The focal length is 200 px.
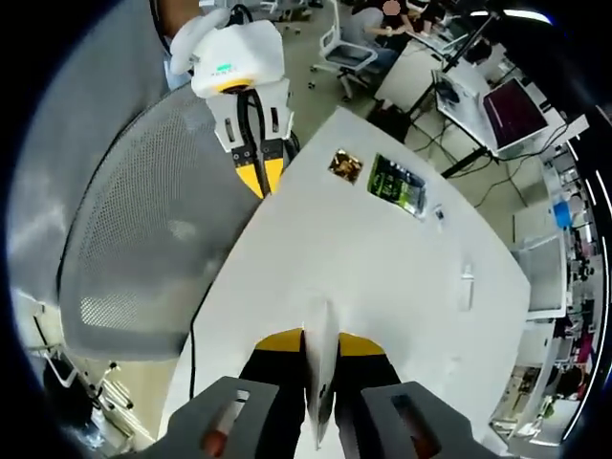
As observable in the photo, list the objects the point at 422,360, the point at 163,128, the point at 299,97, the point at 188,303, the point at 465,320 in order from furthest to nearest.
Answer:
the point at 299,97
the point at 465,320
the point at 422,360
the point at 188,303
the point at 163,128

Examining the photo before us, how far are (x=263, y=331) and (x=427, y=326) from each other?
334mm

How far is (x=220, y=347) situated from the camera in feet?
0.872

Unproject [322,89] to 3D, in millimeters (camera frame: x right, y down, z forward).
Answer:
(32, -1314, 1414)

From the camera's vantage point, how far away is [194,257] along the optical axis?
284 millimetres

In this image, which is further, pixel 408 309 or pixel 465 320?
pixel 465 320

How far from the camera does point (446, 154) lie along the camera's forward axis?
5.386 ft

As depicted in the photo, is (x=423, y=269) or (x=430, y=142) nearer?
(x=423, y=269)

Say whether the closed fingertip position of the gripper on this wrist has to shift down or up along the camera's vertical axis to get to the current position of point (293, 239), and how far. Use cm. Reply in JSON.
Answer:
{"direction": "up", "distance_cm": 5.5}

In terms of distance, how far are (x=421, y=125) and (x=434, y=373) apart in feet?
6.652

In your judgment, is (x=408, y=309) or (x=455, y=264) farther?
(x=455, y=264)

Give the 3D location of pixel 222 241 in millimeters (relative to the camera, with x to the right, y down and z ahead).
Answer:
(-167, 3, 322)

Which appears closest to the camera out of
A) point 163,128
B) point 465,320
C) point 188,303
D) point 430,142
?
point 163,128

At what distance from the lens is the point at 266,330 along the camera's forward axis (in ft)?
0.956

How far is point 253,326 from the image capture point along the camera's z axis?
288 millimetres

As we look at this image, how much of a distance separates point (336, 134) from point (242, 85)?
34.1 cm

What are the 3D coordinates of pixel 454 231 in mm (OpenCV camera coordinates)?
(350, -20, 438)

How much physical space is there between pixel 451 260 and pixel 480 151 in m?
0.531

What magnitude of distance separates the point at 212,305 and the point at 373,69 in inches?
69.53

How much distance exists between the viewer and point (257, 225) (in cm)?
32.5

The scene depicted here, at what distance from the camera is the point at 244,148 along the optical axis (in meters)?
0.181

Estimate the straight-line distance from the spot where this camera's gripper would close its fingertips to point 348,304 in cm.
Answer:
21.7

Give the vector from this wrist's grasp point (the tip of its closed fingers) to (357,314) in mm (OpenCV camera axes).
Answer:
(55, 75, 205)

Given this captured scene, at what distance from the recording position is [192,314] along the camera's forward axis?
273 mm

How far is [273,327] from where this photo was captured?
0.969ft

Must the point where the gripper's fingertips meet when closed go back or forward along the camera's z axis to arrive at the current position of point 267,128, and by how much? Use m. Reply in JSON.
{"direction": "forward", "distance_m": 0.042}

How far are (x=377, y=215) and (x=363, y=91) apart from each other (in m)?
1.825
